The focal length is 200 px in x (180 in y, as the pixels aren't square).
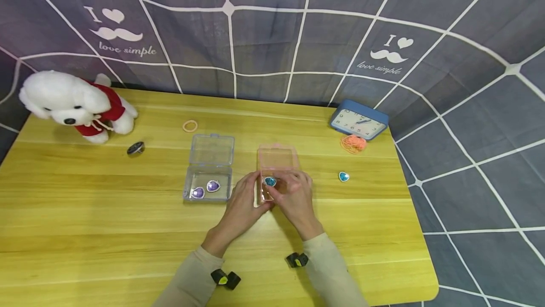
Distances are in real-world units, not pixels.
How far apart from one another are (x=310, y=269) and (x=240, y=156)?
0.326 m

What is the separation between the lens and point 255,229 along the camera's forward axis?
1.555 ft

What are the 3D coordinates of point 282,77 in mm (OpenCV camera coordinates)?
(18, -235, 570)

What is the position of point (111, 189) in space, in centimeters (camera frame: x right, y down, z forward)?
(-36.3, 8.7, 44.8)

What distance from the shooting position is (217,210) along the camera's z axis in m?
0.467

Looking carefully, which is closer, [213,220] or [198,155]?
[213,220]

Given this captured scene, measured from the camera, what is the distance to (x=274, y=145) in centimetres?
56.9

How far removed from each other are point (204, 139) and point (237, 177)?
14.8 centimetres

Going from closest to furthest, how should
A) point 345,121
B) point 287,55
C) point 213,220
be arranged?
point 213,220
point 287,55
point 345,121

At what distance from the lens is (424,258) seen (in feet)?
1.692

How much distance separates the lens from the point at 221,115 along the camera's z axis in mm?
596

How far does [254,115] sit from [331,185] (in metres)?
0.318

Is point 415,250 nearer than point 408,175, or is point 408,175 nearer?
point 415,250

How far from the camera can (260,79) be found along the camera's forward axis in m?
0.566

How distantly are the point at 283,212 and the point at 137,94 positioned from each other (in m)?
0.537

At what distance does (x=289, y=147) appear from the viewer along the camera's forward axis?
0.574 meters

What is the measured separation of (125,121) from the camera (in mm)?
487

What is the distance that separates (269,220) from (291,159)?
18.6 cm

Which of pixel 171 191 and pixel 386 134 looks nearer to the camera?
pixel 171 191

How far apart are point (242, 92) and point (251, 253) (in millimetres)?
475

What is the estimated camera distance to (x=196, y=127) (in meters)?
0.555

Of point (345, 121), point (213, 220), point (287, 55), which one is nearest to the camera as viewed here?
point (213, 220)

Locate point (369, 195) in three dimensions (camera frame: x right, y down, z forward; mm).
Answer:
(262, 129, 573)
